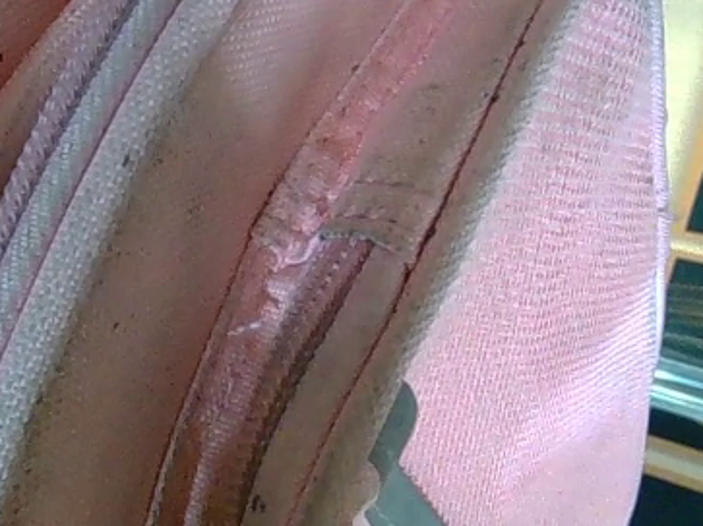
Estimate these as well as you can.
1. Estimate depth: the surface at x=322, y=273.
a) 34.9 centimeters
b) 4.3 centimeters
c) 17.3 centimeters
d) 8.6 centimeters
d) 8.6 centimeters
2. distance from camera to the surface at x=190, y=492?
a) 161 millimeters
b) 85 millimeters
b) 85 millimeters
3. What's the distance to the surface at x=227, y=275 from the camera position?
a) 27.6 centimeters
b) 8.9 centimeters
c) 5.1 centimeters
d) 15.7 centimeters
b) 8.9 centimeters
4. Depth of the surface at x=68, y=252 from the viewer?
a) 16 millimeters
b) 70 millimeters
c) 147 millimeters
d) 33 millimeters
b) 70 millimeters
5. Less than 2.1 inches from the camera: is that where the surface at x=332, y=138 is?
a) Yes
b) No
b) No
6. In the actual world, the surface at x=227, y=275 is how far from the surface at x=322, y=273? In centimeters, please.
1.2 centimeters
